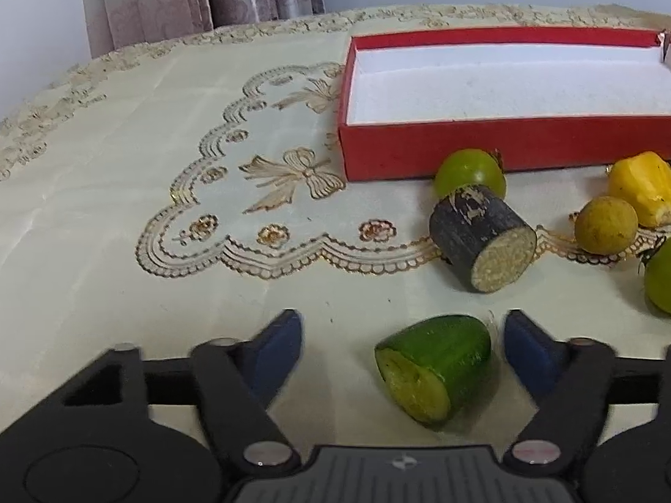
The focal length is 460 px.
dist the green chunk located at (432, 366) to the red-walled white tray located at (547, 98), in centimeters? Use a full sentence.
The vector from the green chunk located at (432, 366) to the red-walled white tray located at (547, 98) has a length of 25.6 cm.
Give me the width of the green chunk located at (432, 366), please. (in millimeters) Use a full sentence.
The green chunk located at (432, 366) is approximately 38 mm in width.
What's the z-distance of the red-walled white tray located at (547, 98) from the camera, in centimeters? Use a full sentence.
The distance from the camera to the red-walled white tray located at (547, 98) is 32.8 cm.
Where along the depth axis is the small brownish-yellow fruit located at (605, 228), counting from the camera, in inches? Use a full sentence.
The small brownish-yellow fruit located at (605, 228) is at a depth of 7.2 in.
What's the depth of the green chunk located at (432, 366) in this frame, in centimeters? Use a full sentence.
Measured from the camera, the green chunk located at (432, 366) is 13.2 cm away.
